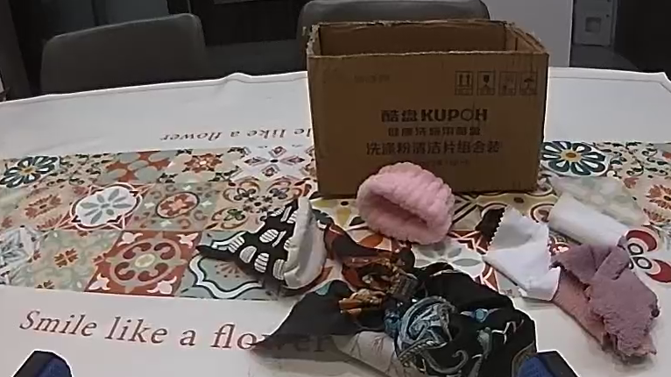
I'd like the distance from the camera to the brown cardboard box @ 448,98. 48.5cm.
Measure the width of the fluffy pink roll from the image. 8.7cm.
I want to know how far the fluffy pink roll is from the camera. 46.1cm.
